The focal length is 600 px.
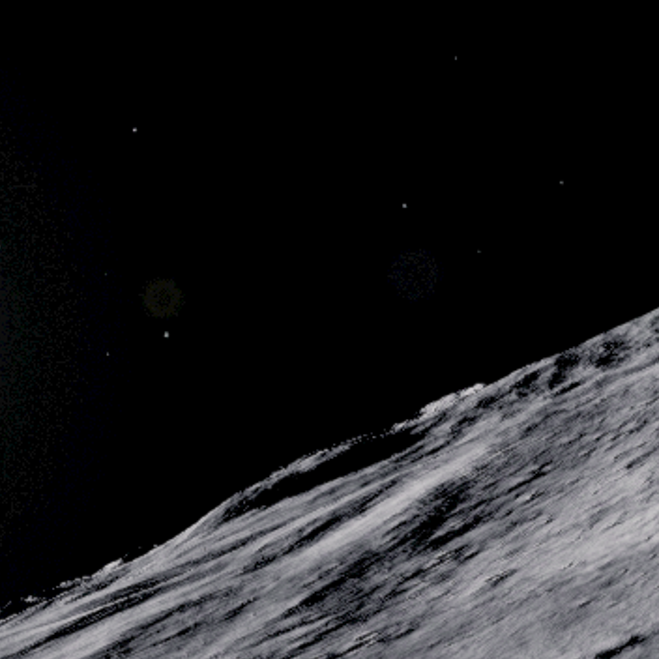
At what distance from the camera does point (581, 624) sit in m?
13.5

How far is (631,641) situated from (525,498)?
18.0 meters

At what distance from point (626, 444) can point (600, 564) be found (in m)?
15.8

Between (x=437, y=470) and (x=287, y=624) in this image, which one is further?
(x=437, y=470)

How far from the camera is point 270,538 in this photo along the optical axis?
59966mm

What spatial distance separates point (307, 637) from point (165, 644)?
35.3 ft

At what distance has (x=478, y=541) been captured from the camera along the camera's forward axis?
2549 centimetres

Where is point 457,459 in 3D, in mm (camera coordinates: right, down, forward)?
(10444, 10965, 53005)

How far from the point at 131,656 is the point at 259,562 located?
22176 mm

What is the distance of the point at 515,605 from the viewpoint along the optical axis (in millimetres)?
16357

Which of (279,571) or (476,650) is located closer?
(476,650)

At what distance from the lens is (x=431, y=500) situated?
37.8m

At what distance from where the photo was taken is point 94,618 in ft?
170

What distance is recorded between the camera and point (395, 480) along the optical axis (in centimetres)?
6010

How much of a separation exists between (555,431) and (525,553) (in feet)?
76.3

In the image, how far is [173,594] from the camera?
159ft

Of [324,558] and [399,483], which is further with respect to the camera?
[399,483]

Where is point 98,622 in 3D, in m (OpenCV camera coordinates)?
(-19.34, 24.13, 49.35)

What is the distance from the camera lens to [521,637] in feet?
46.0

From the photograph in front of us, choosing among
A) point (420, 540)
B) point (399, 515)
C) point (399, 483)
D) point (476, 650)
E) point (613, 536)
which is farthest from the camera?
point (399, 483)

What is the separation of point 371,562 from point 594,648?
60.4 ft

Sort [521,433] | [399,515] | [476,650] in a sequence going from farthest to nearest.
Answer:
[521,433] > [399,515] > [476,650]

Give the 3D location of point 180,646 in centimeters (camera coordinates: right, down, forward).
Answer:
(-674, 1397, 2686)
